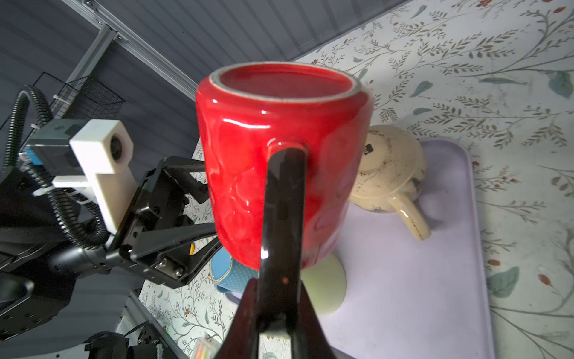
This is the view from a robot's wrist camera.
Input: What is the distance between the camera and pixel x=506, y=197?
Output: 0.210 meters
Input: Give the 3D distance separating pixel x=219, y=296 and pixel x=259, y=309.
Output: 0.418 meters
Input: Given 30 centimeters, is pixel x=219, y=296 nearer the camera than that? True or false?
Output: false
